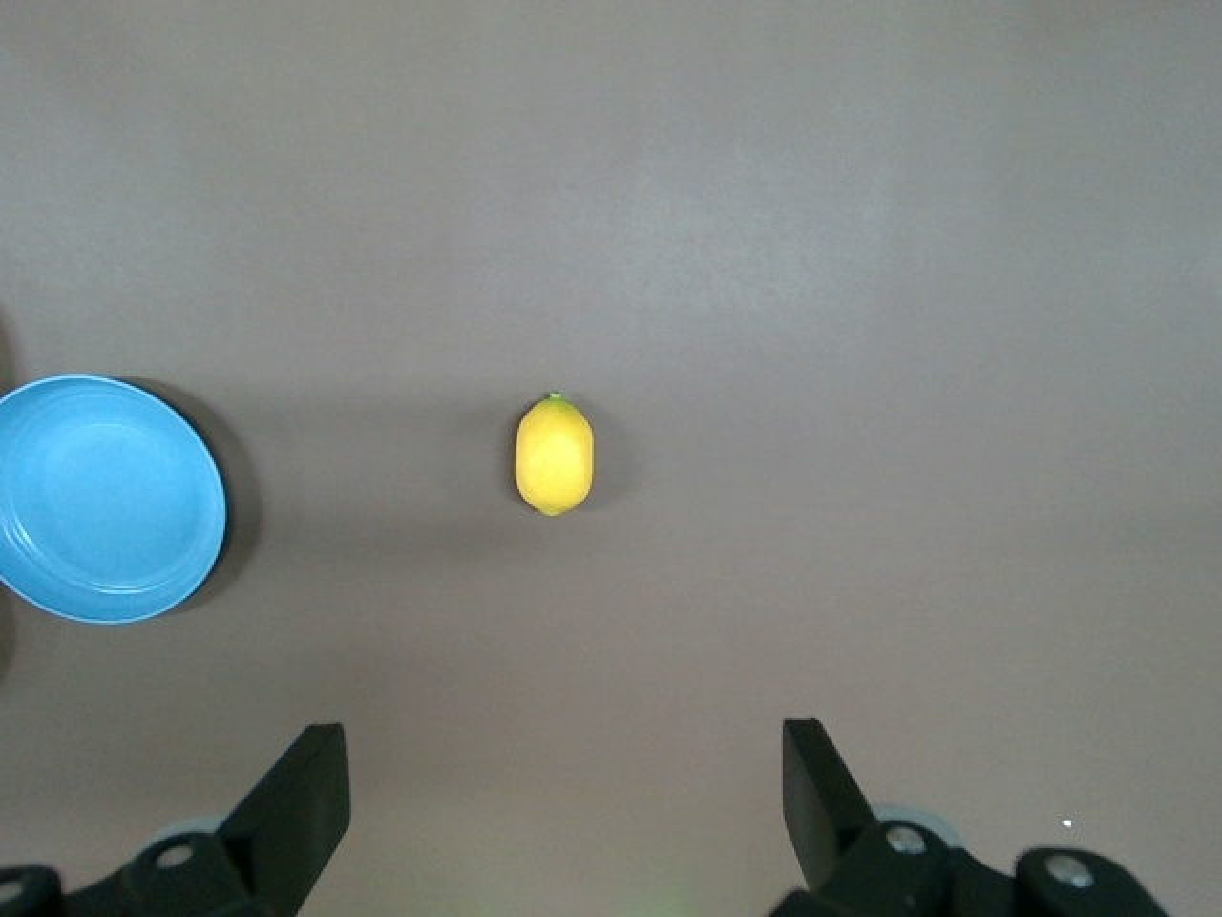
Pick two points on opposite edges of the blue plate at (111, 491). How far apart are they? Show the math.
True span ≈ 19.7 cm
Opposite edges: (112, 381), (112, 621)
Span in pixels = 621 − 381 = 240 px
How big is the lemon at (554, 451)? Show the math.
True span ≈ 9.2 cm
Opposite edges: (554, 392), (554, 514)
Span in pixels = 514 − 392 = 122 px
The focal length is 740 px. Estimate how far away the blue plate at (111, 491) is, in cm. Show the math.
Distance from the camera = focal length × true span ÷ span in pixels = 740 × 19.7 ÷ 240 = 60.7 cm
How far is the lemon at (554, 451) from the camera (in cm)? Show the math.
Distance from the camera = focal length × true span ÷ span in pixels = 740 × 9.2 ÷ 122 = 55.8 cm
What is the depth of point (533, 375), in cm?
58.4
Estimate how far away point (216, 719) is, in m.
0.633
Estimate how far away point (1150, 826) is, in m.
0.680
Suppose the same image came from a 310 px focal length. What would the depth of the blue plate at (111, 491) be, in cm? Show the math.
Distance from the camera = focal length × true span ÷ span in pixels = 310 × 19.7 ÷ 240 = 25.4 cm
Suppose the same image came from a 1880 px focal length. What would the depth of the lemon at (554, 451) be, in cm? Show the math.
Distance from the camera = focal length × true span ÷ span in pixels = 1880 × 9.2 ÷ 122 = 141.8 cm
